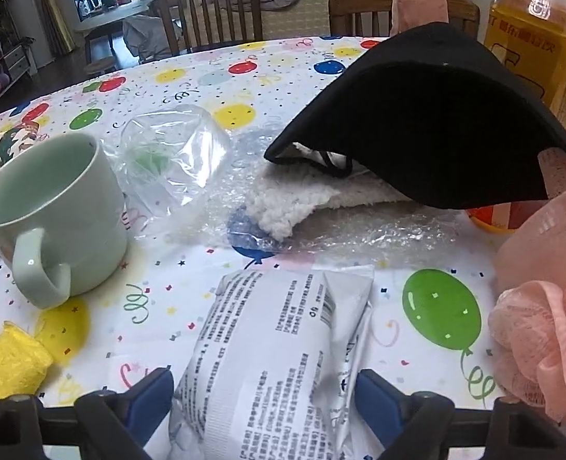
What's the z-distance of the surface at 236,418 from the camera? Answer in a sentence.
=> The surface at 236,418 appears at a camera distance of 4.4in.
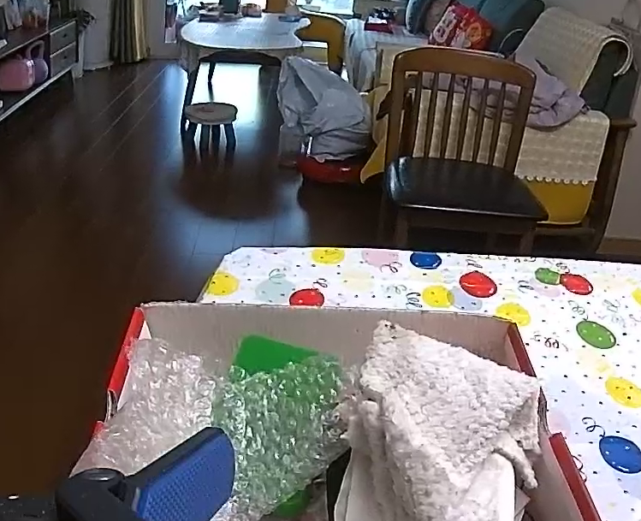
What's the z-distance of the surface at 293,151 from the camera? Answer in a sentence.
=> The surface at 293,151 appears at a camera distance of 113.3in.
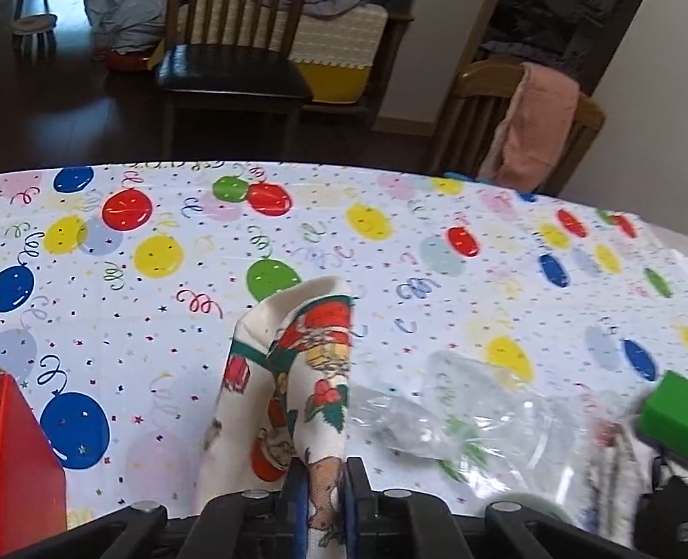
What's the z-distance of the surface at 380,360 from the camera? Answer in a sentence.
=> The surface at 380,360 appears at a camera distance of 13.7in.
